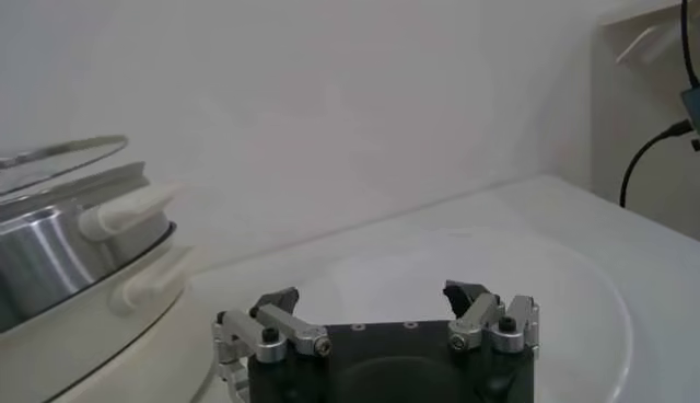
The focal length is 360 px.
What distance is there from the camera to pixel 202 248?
0.695 metres

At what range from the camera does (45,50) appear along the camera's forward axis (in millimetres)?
576

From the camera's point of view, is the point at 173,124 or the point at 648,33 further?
the point at 173,124

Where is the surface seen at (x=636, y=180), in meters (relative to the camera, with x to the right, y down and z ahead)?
(0.374, -0.037, 0.470)

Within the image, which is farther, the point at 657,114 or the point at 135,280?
the point at 657,114

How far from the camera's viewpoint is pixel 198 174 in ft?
2.092

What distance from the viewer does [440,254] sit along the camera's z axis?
16.99 inches

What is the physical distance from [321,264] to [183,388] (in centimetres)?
24.9

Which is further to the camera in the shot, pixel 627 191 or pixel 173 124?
pixel 173 124

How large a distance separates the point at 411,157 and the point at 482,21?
22.5 centimetres

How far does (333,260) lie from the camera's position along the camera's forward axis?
1.794ft

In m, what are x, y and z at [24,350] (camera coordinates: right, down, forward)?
(-0.225, 0.098, 0.245)

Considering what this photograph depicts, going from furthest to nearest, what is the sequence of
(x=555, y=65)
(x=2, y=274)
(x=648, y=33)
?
(x=555, y=65) > (x=648, y=33) > (x=2, y=274)

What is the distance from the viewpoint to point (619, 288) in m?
0.300

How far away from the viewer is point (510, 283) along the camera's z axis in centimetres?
34.6

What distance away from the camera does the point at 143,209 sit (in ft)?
0.953

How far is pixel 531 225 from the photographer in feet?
1.490

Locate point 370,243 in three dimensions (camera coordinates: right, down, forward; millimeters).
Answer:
(27, 55, 565)

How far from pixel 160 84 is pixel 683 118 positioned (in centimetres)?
81.4

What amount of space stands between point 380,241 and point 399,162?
0.143 metres

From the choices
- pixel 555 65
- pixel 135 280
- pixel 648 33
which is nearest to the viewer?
pixel 135 280

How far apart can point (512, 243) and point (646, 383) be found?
0.189 m

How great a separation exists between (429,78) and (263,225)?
385mm
